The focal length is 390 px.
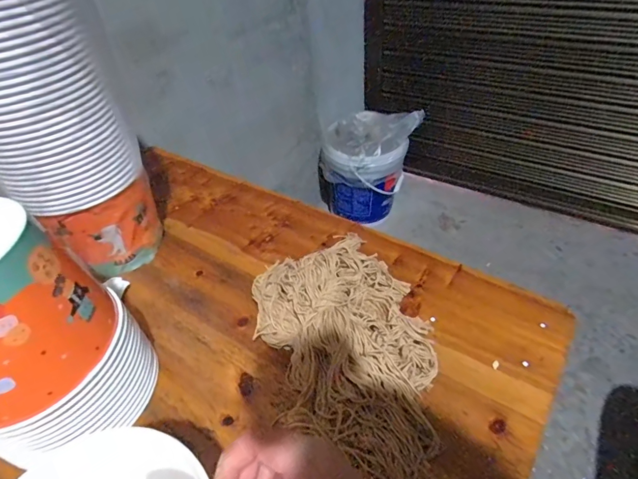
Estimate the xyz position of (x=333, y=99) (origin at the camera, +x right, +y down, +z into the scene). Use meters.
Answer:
(0.059, -0.547, 1.525)

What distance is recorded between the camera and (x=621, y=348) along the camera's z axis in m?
1.142

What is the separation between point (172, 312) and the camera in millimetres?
526

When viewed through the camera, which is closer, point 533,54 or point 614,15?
point 614,15

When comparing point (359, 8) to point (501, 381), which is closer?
point (501, 381)

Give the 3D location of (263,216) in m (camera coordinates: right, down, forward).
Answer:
(-0.093, -0.039, 0.652)

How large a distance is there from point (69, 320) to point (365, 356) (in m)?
0.277

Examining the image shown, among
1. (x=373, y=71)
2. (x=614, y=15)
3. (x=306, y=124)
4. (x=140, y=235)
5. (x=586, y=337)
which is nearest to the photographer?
(x=140, y=235)

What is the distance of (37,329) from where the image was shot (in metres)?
0.308

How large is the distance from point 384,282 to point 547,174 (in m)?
1.268

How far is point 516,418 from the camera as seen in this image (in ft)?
1.278

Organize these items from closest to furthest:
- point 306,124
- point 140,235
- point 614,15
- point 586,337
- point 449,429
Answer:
point 449,429, point 140,235, point 614,15, point 586,337, point 306,124

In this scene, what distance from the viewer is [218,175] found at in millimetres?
757

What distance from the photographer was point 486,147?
4.990ft

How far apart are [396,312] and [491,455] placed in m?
0.164

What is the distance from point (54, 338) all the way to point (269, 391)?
0.216 meters

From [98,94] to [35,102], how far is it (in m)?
0.067

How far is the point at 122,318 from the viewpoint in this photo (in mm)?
407

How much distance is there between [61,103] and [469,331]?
1.753 ft

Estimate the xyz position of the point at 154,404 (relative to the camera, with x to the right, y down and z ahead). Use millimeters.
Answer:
(-183, 184, 434)

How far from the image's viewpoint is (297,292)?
1.486ft

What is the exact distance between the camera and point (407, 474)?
0.344m
